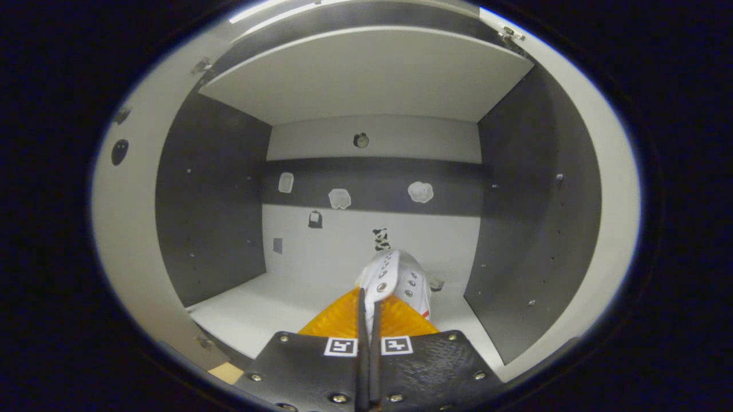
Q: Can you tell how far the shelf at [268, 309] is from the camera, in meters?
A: about 0.260 meters
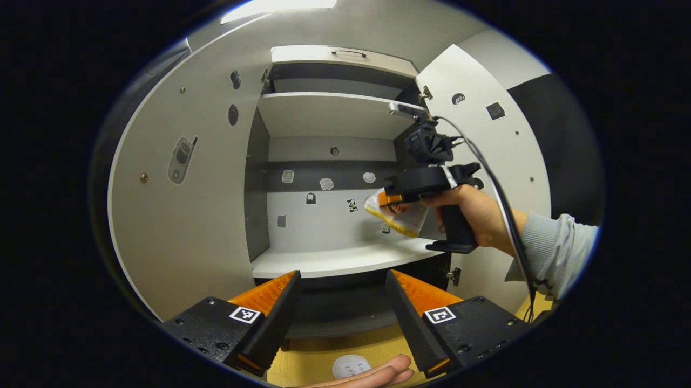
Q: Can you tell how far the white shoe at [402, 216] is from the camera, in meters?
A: about 0.298 meters
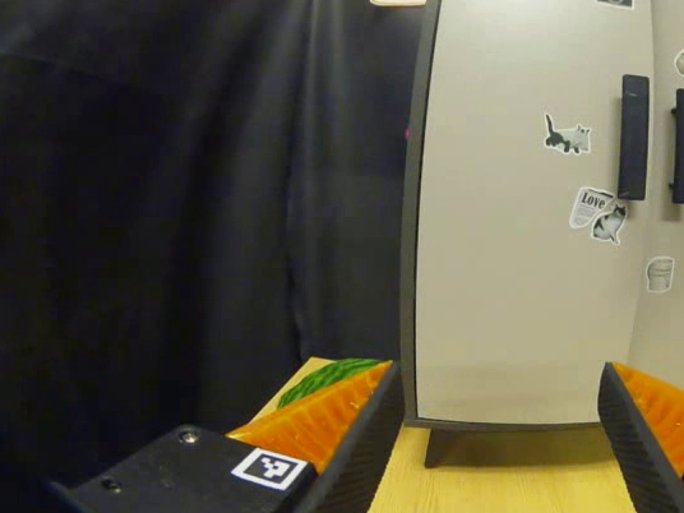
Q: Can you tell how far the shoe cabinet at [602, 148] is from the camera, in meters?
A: about 0.278 meters
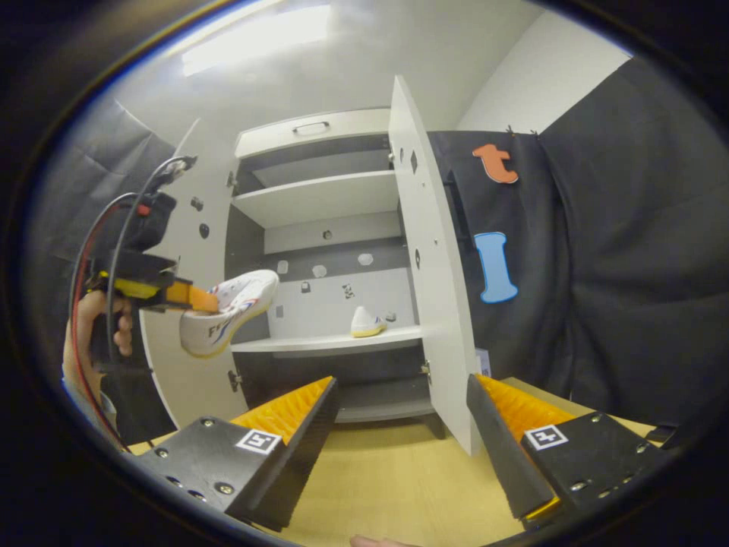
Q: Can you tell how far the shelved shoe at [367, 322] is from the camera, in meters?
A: about 0.533 meters
